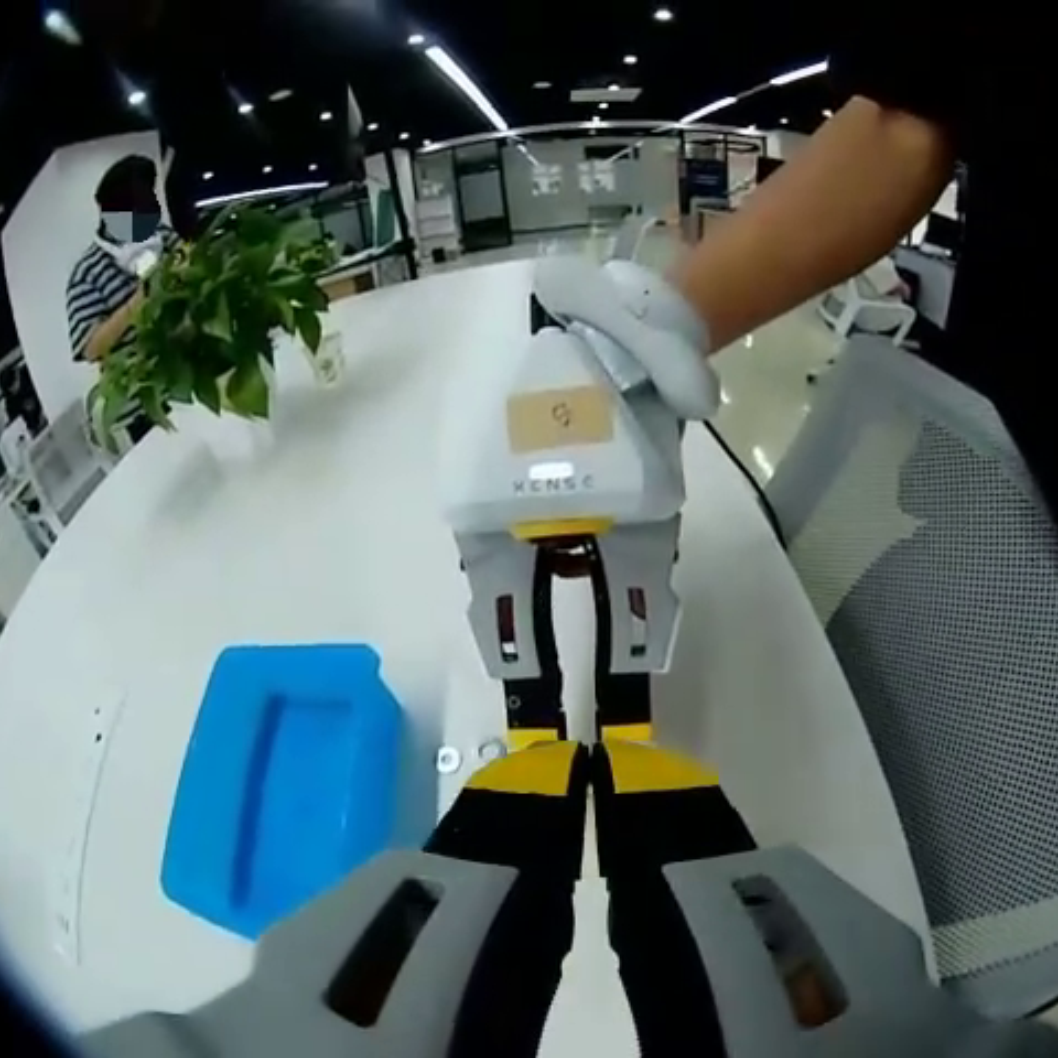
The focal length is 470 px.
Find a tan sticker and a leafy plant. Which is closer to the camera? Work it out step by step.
Tan sticker: pixel (549, 417), depth ≈ 10.8 cm
Leafy plant: pixel (232, 287), depth ≈ 35.6 cm
Depths: 10.8 < 35.6
Closer to the camera: tan sticker
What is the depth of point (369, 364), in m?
0.73
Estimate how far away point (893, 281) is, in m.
1.57
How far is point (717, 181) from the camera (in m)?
4.46
